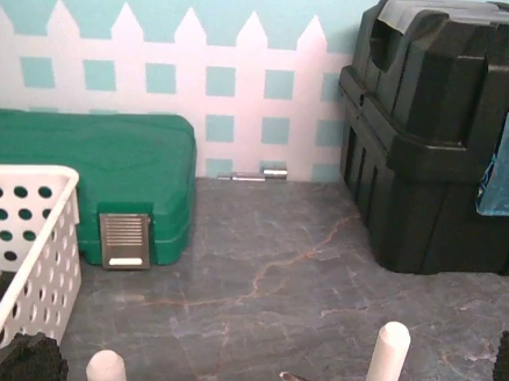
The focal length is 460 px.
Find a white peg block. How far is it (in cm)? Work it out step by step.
Location: (394, 340)
Edge pixels: (370, 361), (401, 370)
Size in the image = √((401 - 370)² + (370 - 361)²) = 32 px
Actual size ≈ 1.5 cm
Distance from the camera = focal length · actual size / size in the image = 460 · 1.5 / 32 = 21.6 cm
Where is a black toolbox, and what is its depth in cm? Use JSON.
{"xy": [435, 80], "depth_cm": 29.0}
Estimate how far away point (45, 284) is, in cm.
23.5
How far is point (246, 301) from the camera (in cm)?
32.6
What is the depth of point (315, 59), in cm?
47.4
